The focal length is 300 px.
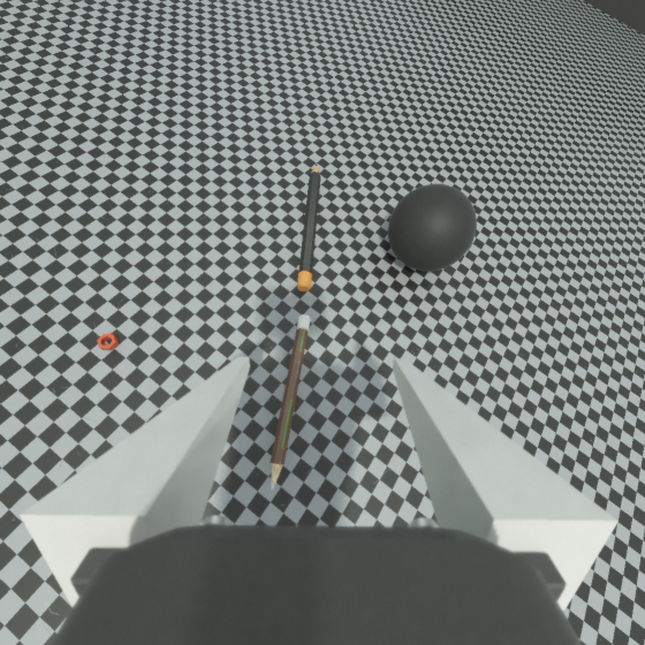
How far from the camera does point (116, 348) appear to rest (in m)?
0.20

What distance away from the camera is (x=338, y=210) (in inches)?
11.08

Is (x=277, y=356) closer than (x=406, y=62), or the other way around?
(x=277, y=356)

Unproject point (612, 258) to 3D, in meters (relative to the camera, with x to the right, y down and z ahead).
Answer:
(0.311, -0.069, 0.326)

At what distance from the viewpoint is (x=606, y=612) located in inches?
7.60

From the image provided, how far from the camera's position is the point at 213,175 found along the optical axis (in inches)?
10.64

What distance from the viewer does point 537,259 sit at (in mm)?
304

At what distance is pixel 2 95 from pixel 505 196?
19.09 inches

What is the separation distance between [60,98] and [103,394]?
10.93 inches

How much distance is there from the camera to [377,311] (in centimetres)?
24.7

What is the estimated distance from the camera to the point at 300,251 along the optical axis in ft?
0.84

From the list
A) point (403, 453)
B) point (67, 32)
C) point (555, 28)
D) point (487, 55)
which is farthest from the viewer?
point (555, 28)

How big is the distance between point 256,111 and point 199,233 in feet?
0.54

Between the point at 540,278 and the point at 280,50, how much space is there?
1.280 ft

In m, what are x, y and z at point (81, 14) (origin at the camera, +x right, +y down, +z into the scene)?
(-0.255, -0.326, 0.321)

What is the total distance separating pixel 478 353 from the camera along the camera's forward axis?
9.83 inches

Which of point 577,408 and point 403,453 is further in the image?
point 577,408
